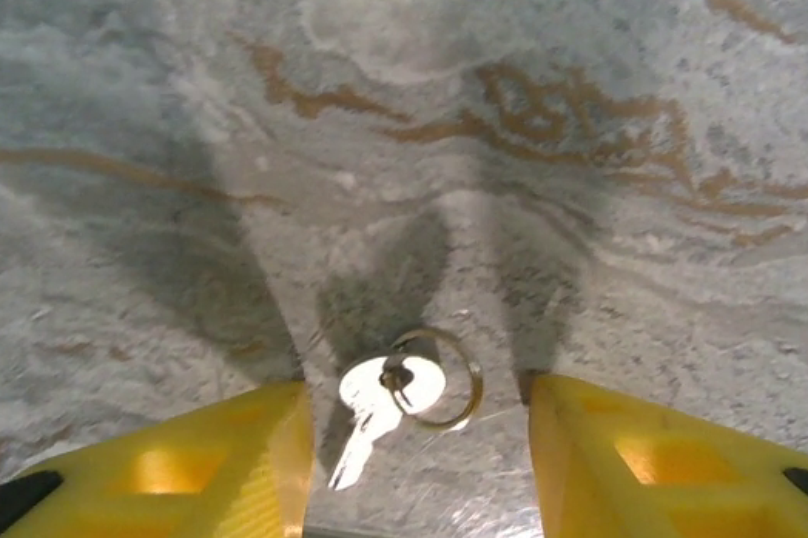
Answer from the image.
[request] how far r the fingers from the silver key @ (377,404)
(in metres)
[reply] 0.007
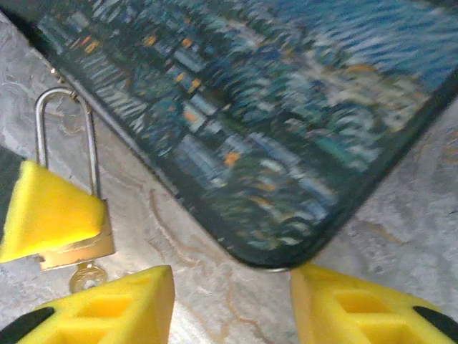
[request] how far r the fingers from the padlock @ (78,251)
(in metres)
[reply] 0.072
